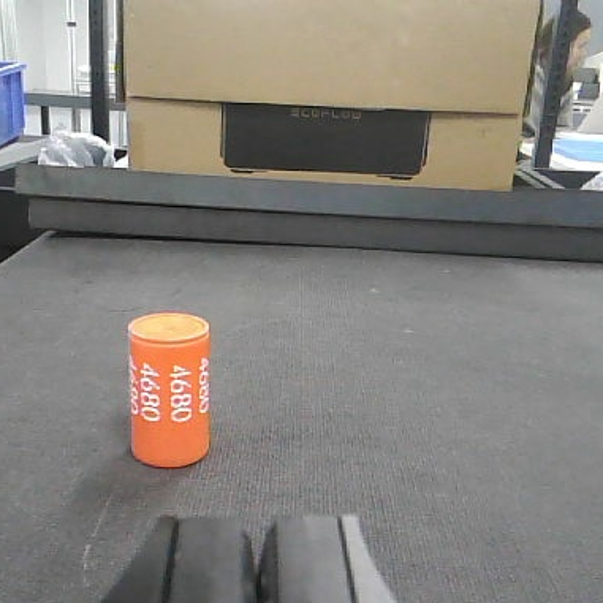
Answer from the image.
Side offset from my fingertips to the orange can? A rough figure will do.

Left: 4 cm

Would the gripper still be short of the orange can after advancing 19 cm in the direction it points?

Yes

